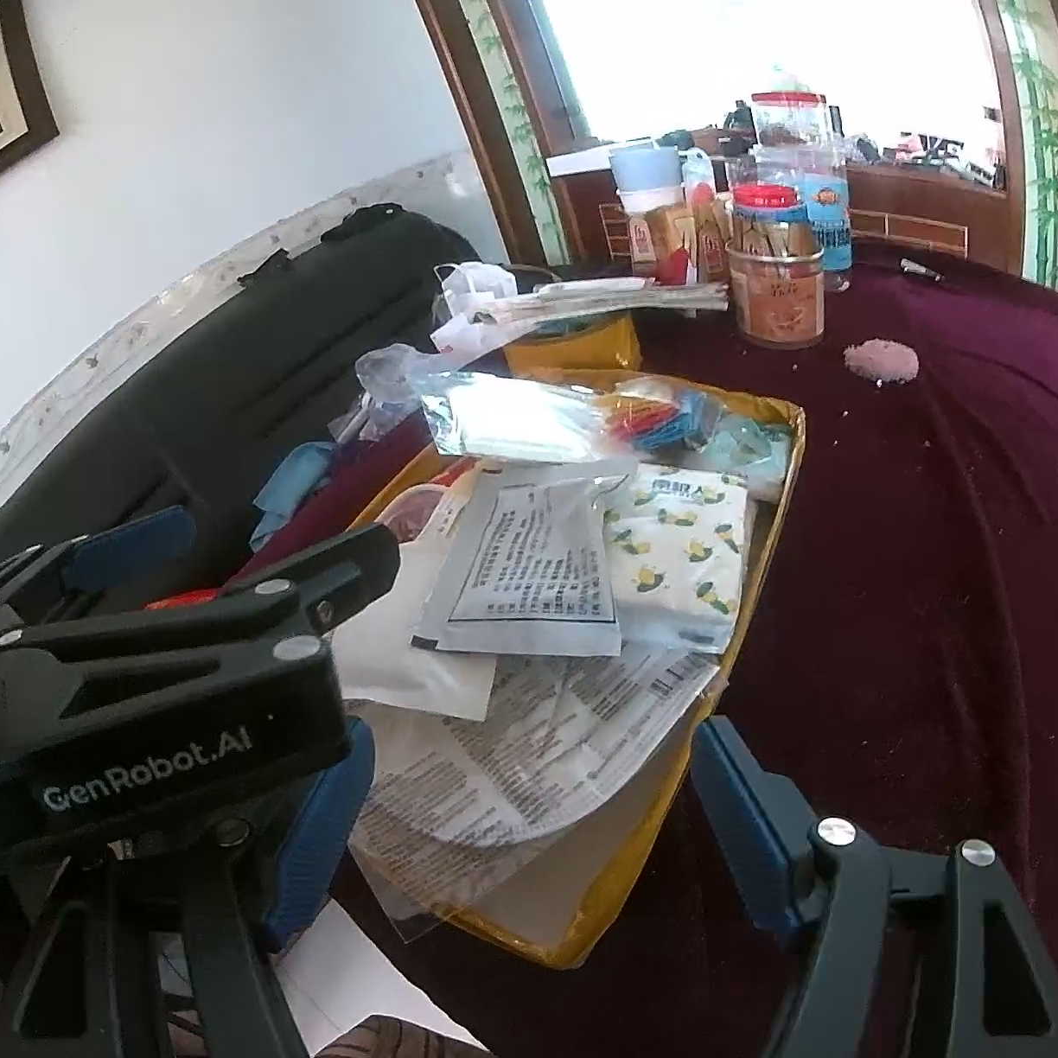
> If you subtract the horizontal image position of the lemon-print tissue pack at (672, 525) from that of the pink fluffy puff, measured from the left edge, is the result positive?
yes
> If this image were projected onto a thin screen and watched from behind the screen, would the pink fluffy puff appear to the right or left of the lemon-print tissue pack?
left
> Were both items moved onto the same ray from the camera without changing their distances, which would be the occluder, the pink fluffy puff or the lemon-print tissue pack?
the lemon-print tissue pack
